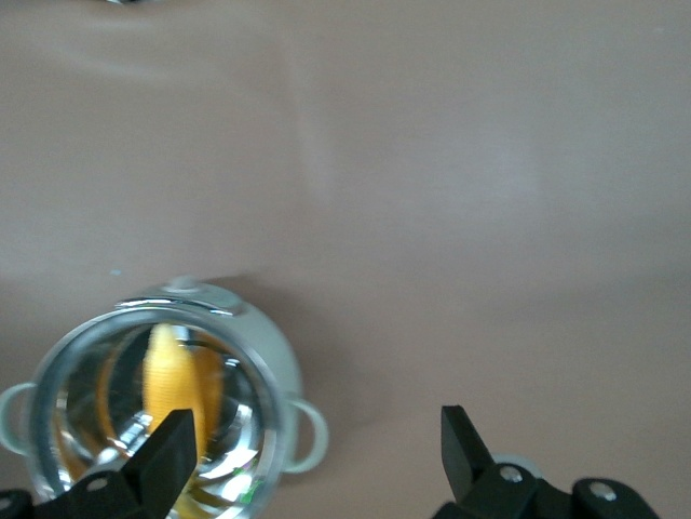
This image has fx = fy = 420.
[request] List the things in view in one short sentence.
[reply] A pale pot with a shiny metal interior holds a yellow item that looks like corn, on a plain beige surface, with black gripper fingers at the bottom edge.
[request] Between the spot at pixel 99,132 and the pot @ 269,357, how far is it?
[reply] 346 mm
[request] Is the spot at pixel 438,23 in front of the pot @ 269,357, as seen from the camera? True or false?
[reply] False
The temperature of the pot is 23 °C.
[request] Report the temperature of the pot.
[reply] 23 °C
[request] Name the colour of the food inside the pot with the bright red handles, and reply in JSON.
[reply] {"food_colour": "yellow", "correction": "The pot's handles are not bright red; they are a pale grey-green."}
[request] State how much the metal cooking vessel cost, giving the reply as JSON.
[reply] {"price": null, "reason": "The photo can't show what it cost."}
